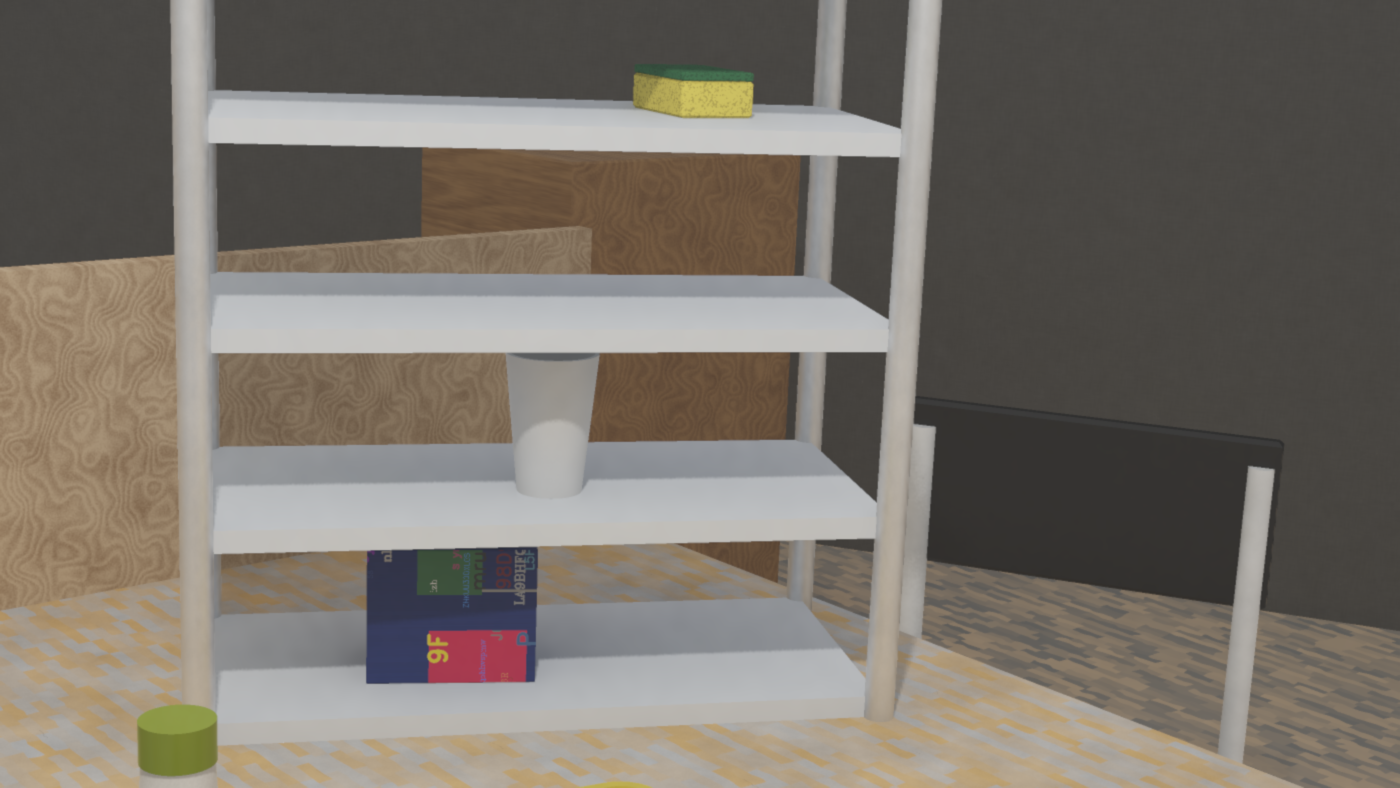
What's the camera depth reading for the cup @ [551, 419], in cm? Round it.
136 centimeters
How far away does the box @ [451, 615] sit from the point where this was shot, in cm? Round it.
138 centimeters
How much farther from the viewer is the spot at pixel [403, 5] than the sponge @ [693, 91], in cm? Round it.
338 centimeters
